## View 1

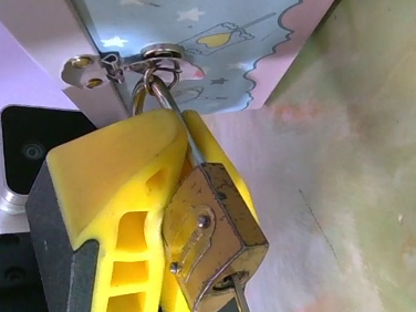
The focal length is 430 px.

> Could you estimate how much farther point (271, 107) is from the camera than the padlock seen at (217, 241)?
3.8 inches
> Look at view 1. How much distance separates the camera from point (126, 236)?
4.4 inches
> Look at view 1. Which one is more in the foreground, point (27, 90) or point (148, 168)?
point (148, 168)
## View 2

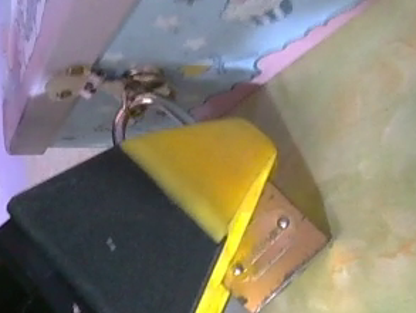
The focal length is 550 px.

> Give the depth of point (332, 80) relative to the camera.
6.1 inches
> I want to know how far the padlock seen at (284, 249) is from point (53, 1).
3.5 inches
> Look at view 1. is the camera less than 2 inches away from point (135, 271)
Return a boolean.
false
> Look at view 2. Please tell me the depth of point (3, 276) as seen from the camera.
5.5 inches
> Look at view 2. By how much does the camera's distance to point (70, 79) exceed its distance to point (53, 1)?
1.0 inches
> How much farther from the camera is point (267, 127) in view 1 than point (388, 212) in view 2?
2.8 inches
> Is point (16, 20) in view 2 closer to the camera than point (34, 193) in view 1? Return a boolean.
false
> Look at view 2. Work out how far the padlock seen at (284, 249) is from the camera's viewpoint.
5.9 inches
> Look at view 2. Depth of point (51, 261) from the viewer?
5.3 inches
